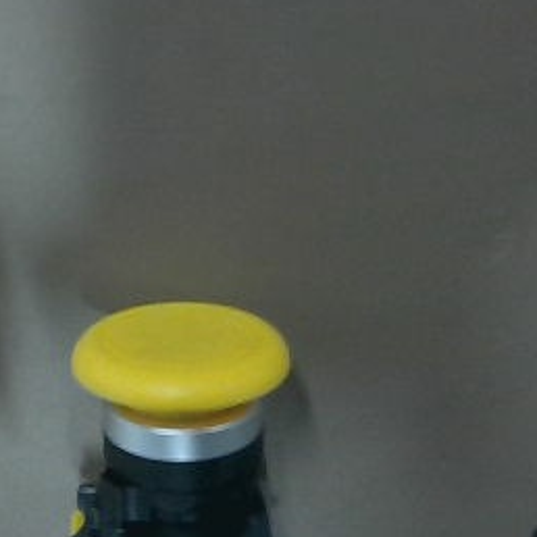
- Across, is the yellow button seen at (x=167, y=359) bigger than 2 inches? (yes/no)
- no
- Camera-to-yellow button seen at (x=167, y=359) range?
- 6 inches
